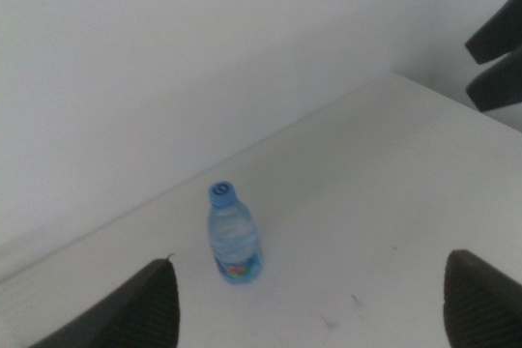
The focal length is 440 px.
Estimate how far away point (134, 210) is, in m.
0.729
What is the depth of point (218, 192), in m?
0.501
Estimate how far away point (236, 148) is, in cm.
80.9
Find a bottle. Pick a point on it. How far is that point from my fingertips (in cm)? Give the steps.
Where the fingertips would meet: at (315, 281), depth ~ 11.9 cm
Bottle: at (233, 231), depth ~ 53.9 cm
Forward = object depth - fingertip depth = 53.9 - 11.9 = 42.0 cm
Right of the fingertips ~ -8.8 cm
Down from the fingertips ~ 3.9 cm
Total distance = sqrt(forward**2 + right**2 + down**2) = sqrt(42.0**2 + (-8.8)**2 + 3.9**2) = 43.1 cm
